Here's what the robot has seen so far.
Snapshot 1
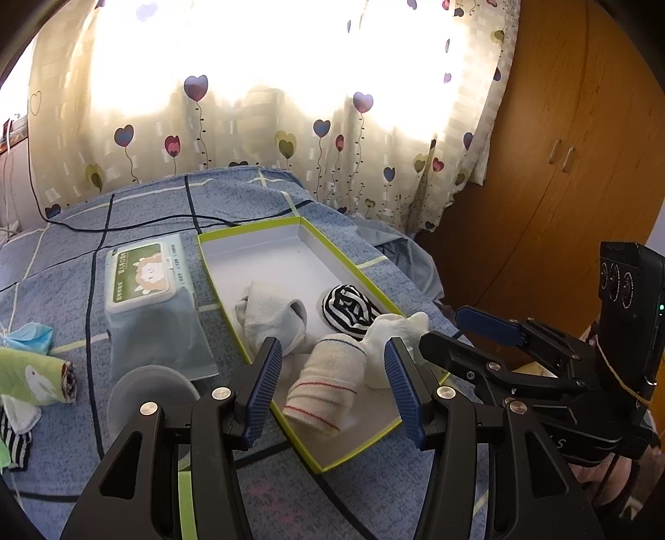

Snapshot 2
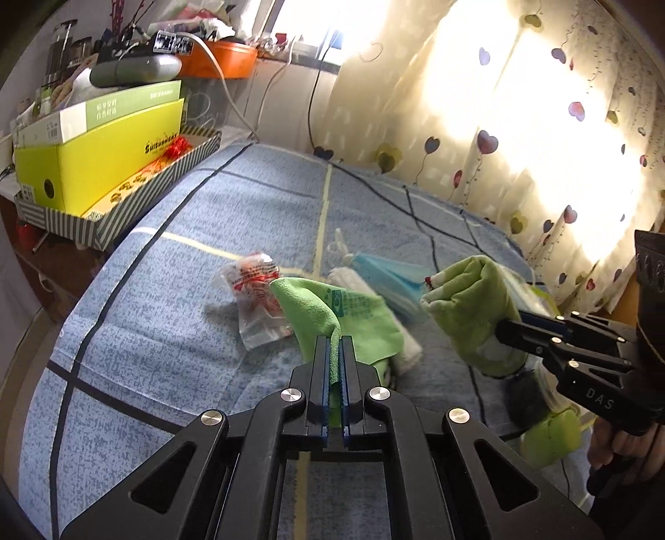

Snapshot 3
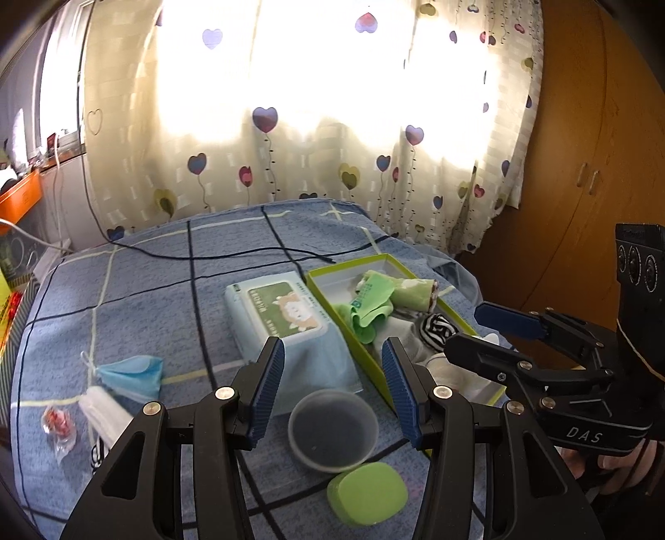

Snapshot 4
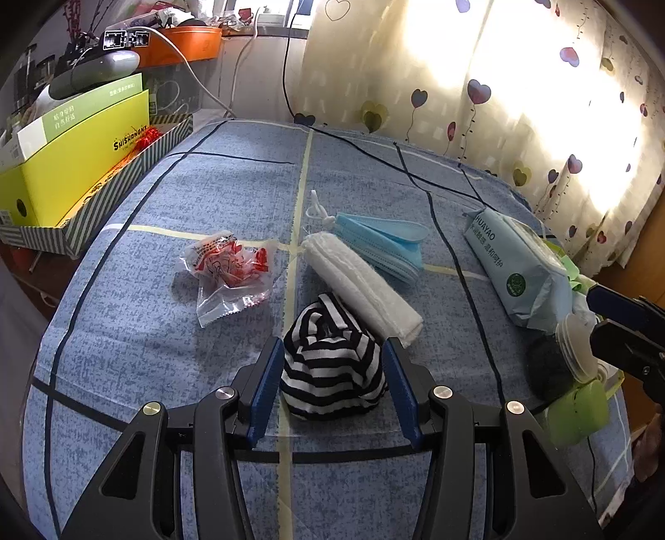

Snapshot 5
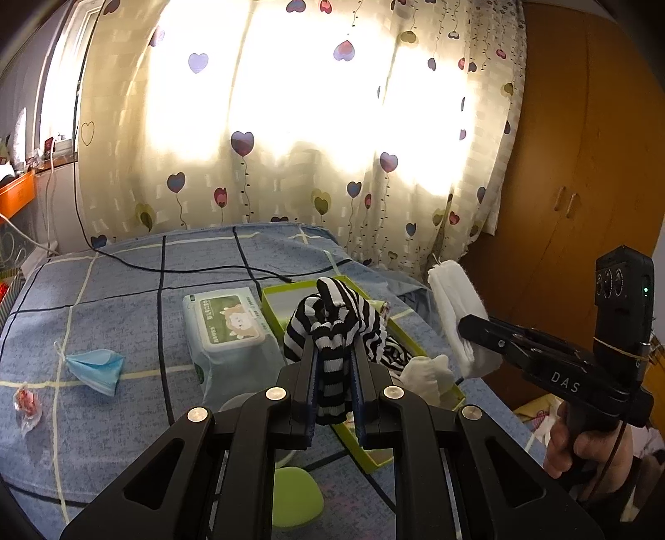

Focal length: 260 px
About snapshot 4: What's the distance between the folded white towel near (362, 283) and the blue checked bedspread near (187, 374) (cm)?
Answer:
approximately 12.1cm
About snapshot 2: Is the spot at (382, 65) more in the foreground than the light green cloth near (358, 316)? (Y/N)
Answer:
N
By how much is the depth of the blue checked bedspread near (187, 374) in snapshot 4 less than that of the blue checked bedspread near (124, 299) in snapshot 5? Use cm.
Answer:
17.4cm
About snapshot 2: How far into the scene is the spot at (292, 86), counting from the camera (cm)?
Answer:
approximately 47.7cm
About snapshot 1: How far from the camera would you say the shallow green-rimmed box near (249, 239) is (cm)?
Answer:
approximately 32.3cm
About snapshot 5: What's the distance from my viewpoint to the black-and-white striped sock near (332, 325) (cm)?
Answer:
approximately 11.6cm
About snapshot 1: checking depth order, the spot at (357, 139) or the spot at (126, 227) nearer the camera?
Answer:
the spot at (126, 227)
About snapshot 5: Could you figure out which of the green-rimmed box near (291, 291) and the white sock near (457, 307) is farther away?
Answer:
the green-rimmed box
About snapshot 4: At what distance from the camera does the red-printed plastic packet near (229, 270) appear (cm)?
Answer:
approximately 15.6cm
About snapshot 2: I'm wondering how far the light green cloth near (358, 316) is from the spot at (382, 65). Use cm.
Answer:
approximately 47.9cm
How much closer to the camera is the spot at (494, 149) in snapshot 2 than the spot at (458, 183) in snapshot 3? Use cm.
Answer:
28.0cm
